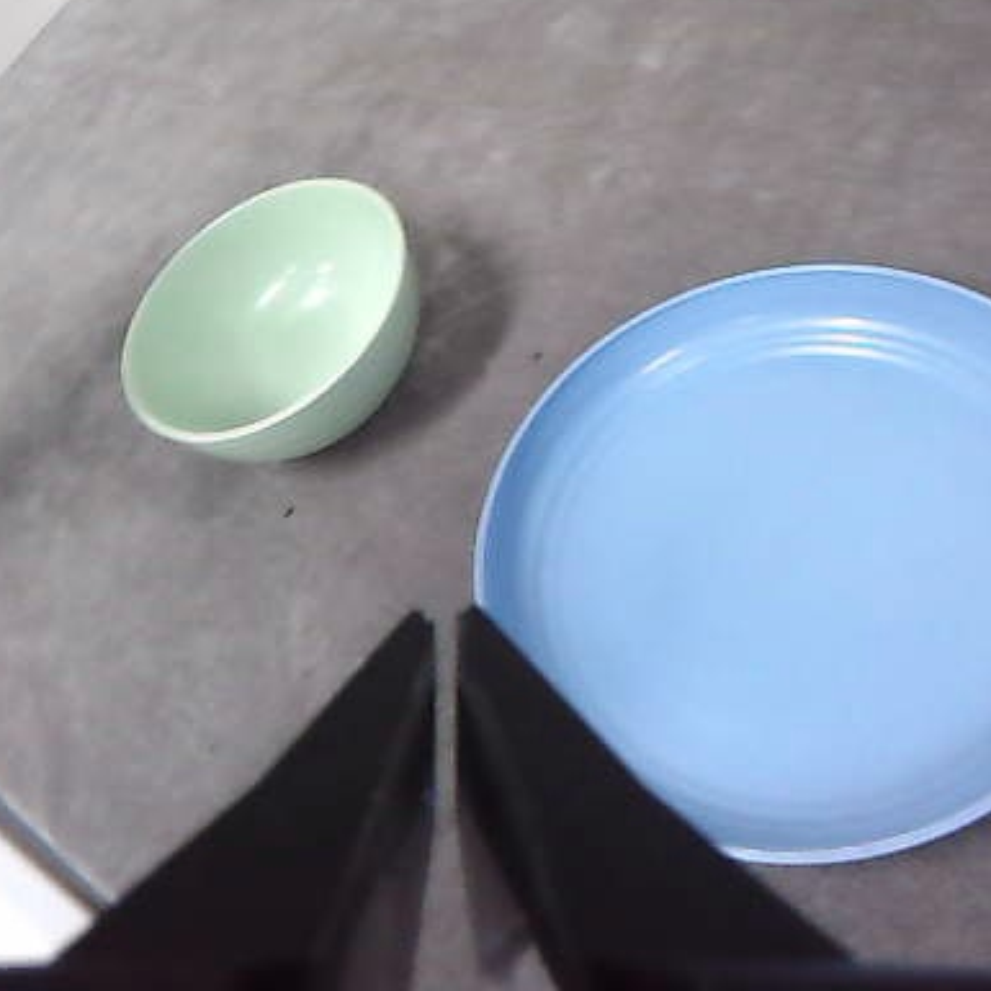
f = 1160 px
> Which way should the gripper drift, left or right, to bump into the bowl at (268, 341)?
left
> To slide the plate at (817, 534) away from the centre of the photo, which side of it should I push, right or left?
left
> With x growing to the right, is centre_x minus the bowl at (268, 341)'s x greater than zero?
yes
